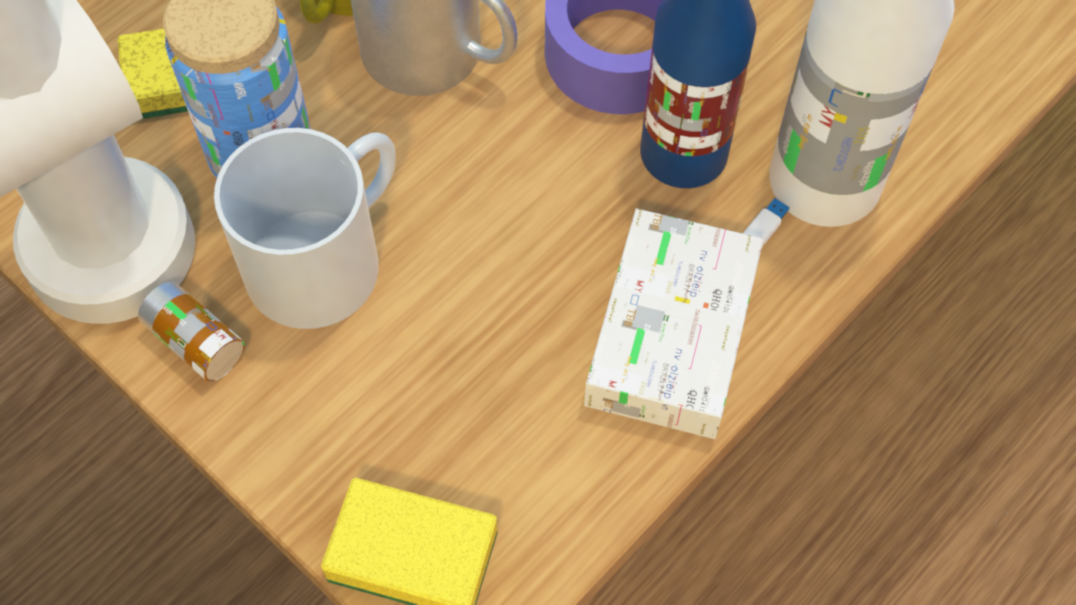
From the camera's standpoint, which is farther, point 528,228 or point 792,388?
point 792,388

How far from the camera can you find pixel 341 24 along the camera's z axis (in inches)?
40.54

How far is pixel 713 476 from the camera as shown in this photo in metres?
1.877

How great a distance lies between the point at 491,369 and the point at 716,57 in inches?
9.31

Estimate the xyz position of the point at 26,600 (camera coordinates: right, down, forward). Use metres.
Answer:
(-0.636, 0.371, 1.800)

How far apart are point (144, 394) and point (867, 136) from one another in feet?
1.538

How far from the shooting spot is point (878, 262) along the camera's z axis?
0.942 meters

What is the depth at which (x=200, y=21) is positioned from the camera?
2.773 ft

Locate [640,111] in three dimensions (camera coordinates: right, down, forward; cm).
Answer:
(7.1, -13.1, 99.5)

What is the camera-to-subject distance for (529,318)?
3.029 feet

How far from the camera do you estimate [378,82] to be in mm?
1005

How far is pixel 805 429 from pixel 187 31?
124.6cm

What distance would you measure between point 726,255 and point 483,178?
0.177 m

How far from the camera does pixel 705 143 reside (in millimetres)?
921

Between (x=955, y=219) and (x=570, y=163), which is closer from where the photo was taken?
(x=570, y=163)

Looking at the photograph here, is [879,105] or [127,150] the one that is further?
[127,150]

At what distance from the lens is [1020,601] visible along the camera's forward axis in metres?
1.803
